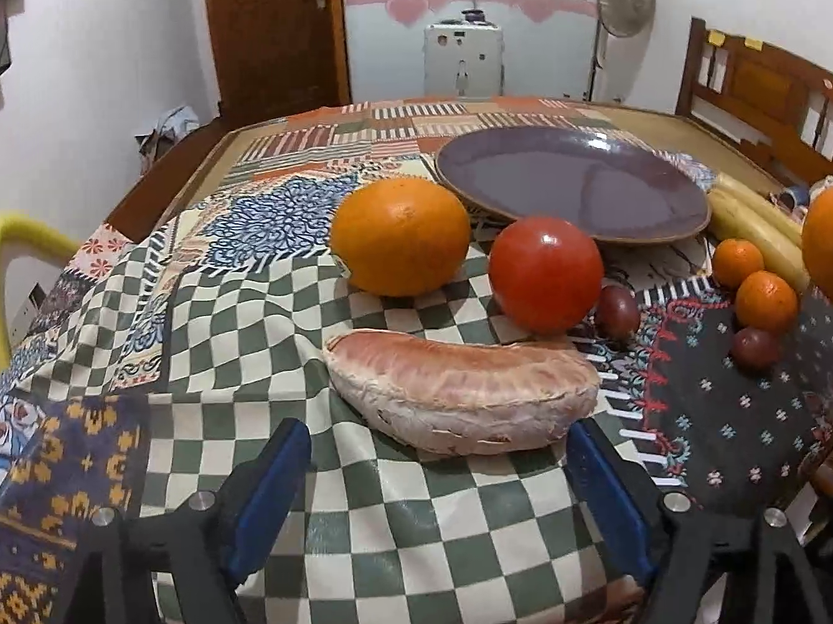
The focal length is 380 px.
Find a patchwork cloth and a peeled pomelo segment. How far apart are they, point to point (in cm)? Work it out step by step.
Patchwork cloth: pixel (376, 543), depth ≈ 10.1 cm
Peeled pomelo segment: pixel (462, 391), depth ≈ 11.4 cm
Offset across the image ≈ 5.3 cm
Depth offset = 11.4 − 10.1 = 1.3 cm
Straight-line distance = √(offset across the image² + depth offset²) = √(5.3² + 1.3²) = 5.5 cm
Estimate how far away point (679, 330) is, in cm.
15.8
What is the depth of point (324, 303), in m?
0.178
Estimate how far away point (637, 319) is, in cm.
14.8
